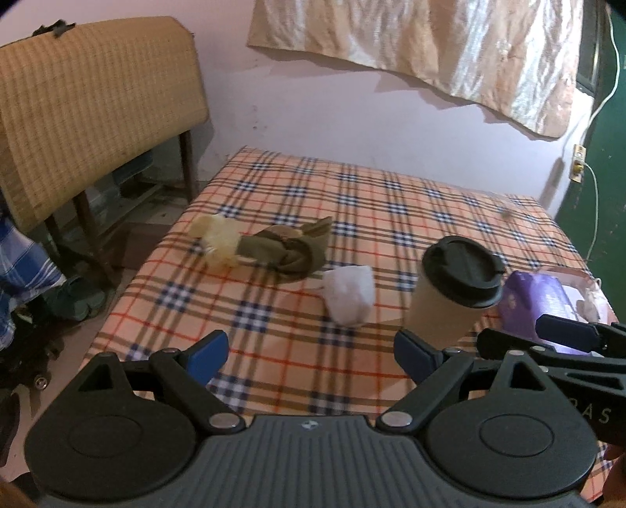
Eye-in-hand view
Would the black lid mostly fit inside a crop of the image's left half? no
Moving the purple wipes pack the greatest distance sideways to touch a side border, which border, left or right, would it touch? left
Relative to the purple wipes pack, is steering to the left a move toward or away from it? away from
